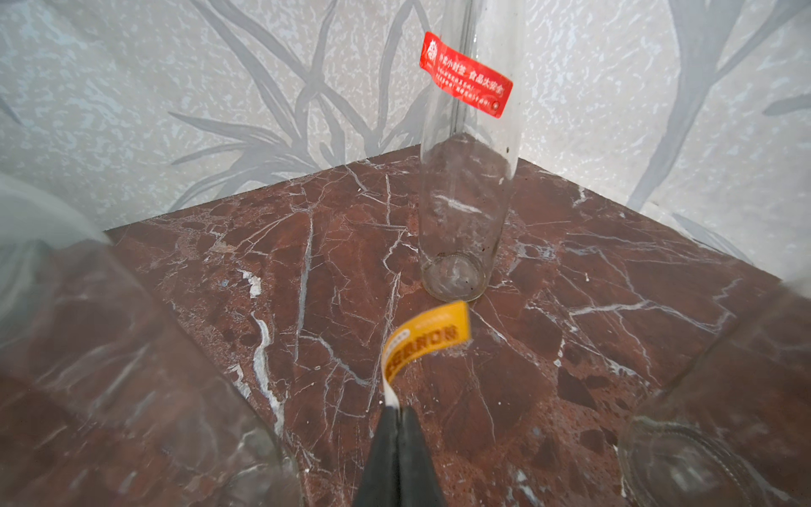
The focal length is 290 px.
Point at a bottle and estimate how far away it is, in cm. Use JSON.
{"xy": [471, 58], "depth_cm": 16.5}
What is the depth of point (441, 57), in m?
0.18
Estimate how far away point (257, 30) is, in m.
0.42
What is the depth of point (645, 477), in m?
0.18
